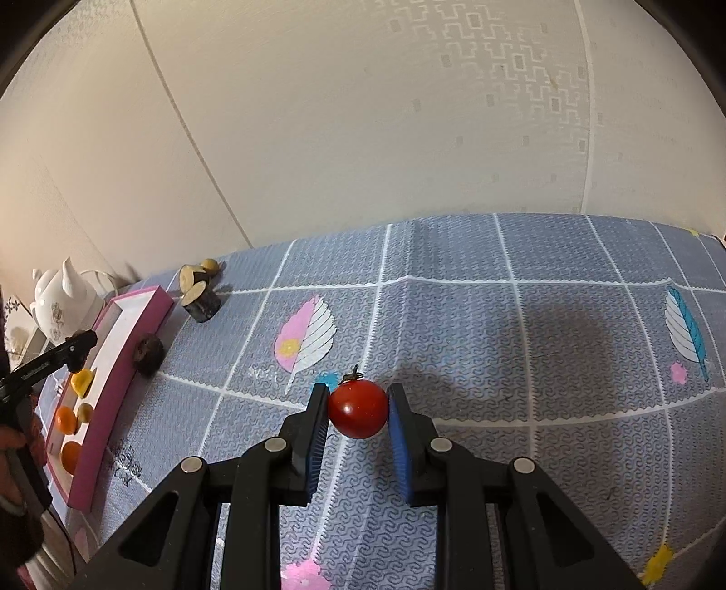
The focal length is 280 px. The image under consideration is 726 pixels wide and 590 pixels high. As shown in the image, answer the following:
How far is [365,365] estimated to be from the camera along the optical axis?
0.176 metres

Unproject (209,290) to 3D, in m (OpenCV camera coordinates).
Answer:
(-0.149, -0.026, 0.253)

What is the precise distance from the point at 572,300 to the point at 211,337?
0.999 feet

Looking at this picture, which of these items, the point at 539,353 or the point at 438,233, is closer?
the point at 539,353

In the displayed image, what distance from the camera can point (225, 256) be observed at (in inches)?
13.02

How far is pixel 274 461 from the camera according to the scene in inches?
2.76

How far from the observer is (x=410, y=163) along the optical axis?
223 mm

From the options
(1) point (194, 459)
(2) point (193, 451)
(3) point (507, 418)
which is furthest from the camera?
(2) point (193, 451)

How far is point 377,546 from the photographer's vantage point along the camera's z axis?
10.3 cm

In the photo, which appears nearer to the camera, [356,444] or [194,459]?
[194,459]

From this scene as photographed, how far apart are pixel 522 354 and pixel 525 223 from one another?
0.467 ft

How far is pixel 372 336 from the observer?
18.9 cm

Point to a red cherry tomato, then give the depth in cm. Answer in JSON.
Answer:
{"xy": [359, 409], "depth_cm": 10.6}

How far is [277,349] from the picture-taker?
20.5cm

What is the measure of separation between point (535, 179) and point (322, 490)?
300 mm

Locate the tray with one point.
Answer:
[136,318]

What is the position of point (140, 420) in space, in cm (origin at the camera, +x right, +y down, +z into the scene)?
(-20.6, 10.0, 19.3)

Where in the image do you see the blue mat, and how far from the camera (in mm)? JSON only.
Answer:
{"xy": [499, 318], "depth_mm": 168}

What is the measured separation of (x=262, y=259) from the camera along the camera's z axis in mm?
293

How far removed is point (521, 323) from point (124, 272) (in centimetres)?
64.6
